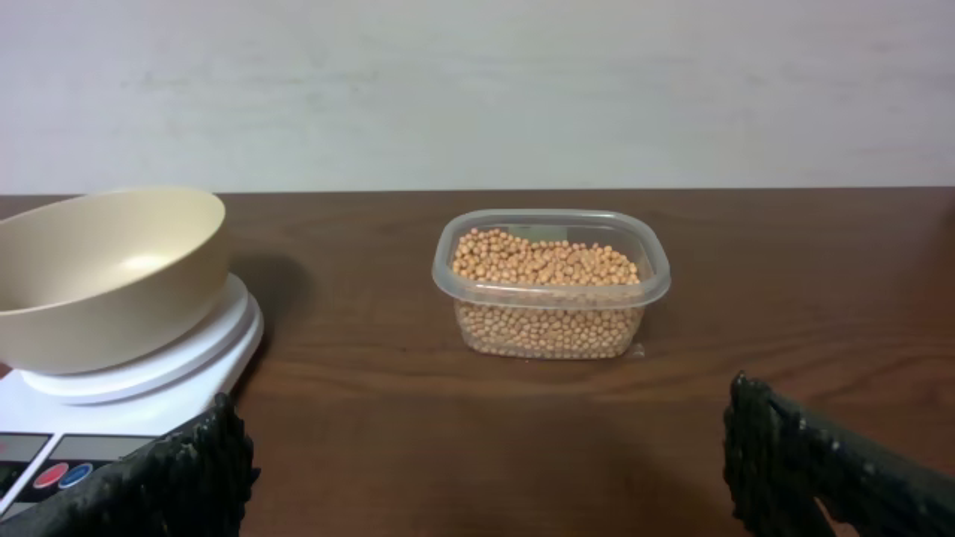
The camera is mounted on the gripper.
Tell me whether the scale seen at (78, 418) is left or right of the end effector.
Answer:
left
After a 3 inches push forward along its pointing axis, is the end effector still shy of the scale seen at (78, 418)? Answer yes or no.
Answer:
yes
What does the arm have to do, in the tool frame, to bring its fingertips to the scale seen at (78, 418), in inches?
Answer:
left: 9.3 inches, down: 5.1 inches, forward: 5.9 inches
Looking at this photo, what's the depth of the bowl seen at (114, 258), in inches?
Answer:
15.0 inches
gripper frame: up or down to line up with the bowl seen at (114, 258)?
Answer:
down
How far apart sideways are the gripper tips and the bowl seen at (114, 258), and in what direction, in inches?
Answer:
left: 11.3 inches
